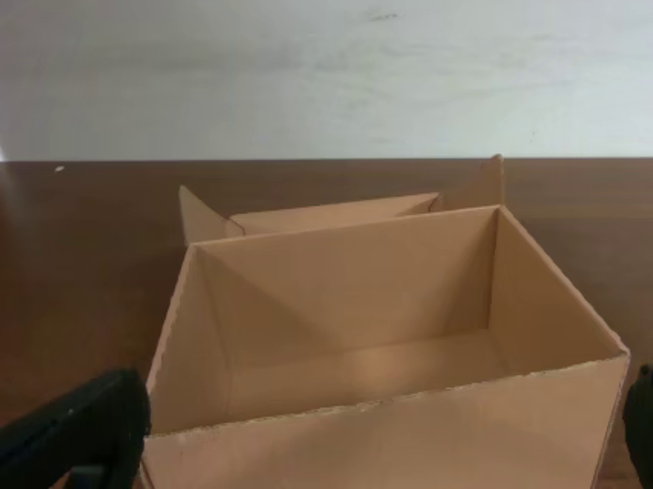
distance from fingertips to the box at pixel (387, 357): 25.2 centimeters
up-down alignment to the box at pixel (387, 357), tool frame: 16.4 centimeters down
